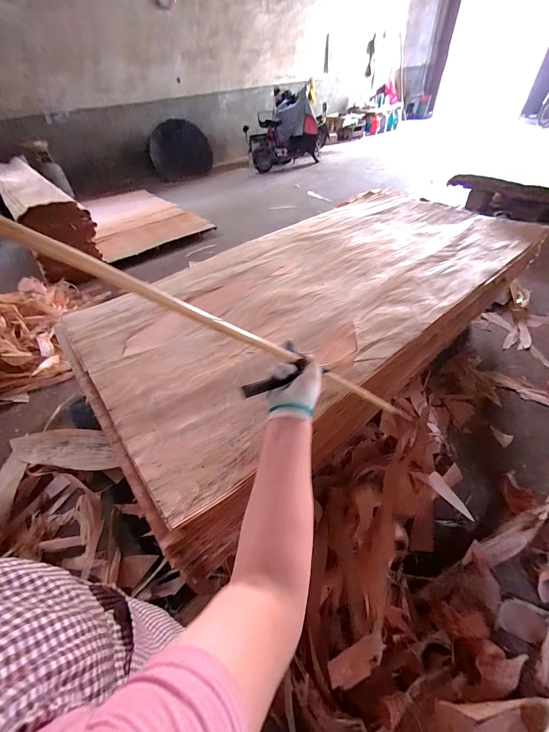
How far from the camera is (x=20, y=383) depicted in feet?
5.704

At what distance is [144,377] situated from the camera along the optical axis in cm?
107.9

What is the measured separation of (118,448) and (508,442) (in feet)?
5.906

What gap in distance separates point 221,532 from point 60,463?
108.2 centimetres

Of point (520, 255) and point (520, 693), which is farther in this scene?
point (520, 255)

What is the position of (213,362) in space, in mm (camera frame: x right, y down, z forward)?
(-239, -15, 1117)

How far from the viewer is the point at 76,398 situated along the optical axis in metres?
1.690

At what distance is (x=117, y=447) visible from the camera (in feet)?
3.059

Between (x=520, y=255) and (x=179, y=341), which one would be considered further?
(x=520, y=255)

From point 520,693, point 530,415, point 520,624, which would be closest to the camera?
point 520,693

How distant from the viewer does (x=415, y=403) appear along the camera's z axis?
1466 millimetres

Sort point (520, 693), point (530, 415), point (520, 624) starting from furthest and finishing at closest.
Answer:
1. point (530, 415)
2. point (520, 624)
3. point (520, 693)

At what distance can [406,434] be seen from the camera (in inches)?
54.56

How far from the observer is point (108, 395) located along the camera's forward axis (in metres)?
1.020

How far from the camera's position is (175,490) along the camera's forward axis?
801 millimetres

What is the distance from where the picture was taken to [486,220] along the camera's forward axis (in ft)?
6.247

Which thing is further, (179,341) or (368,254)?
(368,254)

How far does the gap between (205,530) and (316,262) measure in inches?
55.02

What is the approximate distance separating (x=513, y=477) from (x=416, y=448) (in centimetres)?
47.3

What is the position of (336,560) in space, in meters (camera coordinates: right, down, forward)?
(0.222, 0.692, 1.023)

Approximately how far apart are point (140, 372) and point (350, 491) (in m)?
0.986

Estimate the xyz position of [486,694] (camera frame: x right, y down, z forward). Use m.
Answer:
(0.654, 1.013, 0.887)

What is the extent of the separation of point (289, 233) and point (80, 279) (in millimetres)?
1814
